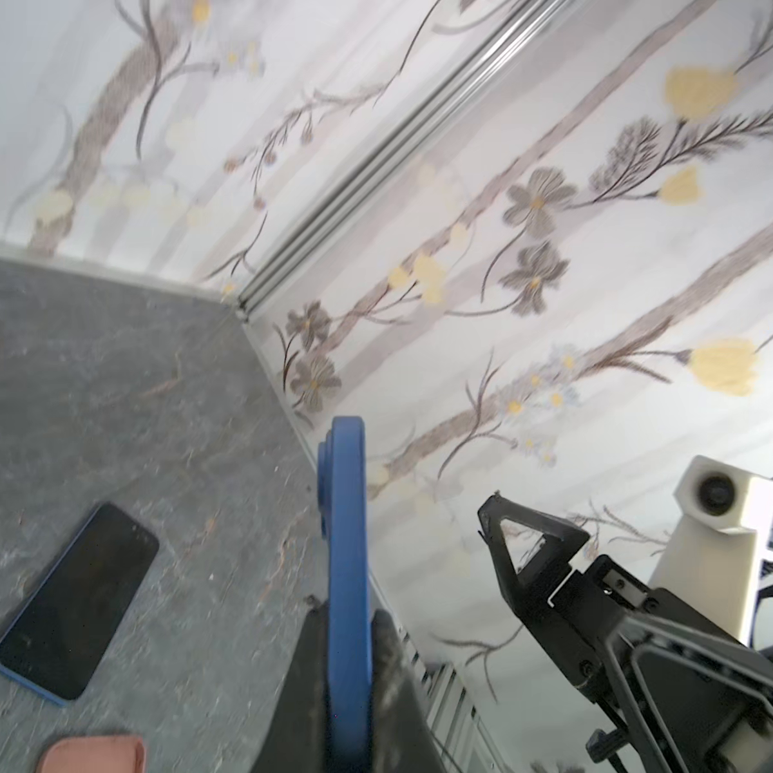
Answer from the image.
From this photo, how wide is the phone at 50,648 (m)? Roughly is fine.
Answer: 0.07 meters
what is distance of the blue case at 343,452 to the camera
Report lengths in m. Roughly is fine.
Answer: 0.09 meters
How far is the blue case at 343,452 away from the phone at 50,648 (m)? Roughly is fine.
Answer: 0.37 meters
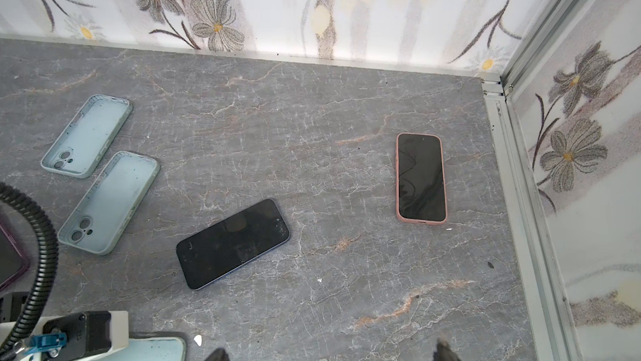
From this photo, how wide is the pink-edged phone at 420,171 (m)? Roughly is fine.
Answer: 0.07 meters
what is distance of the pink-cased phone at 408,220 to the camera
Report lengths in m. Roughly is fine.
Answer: 0.38 meters
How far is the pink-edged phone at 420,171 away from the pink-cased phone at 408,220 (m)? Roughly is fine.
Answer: 0.08 meters
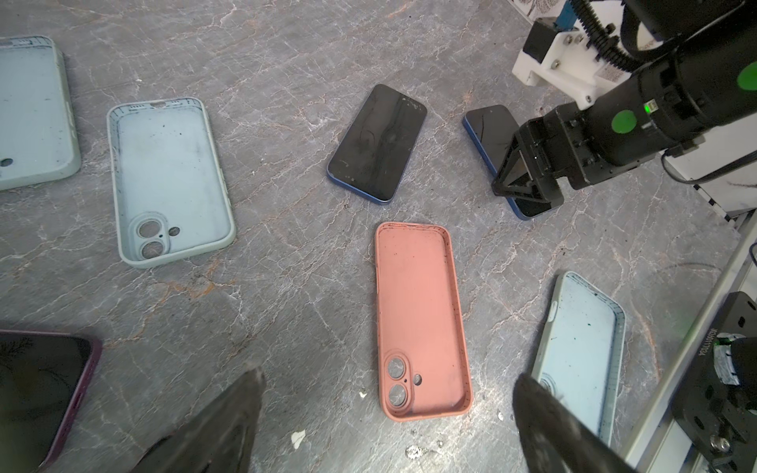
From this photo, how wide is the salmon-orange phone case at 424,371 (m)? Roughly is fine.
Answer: 0.08 meters
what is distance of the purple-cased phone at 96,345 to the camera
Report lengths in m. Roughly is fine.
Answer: 0.17 meters
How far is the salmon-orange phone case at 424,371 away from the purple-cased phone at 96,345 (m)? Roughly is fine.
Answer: 0.23 meters
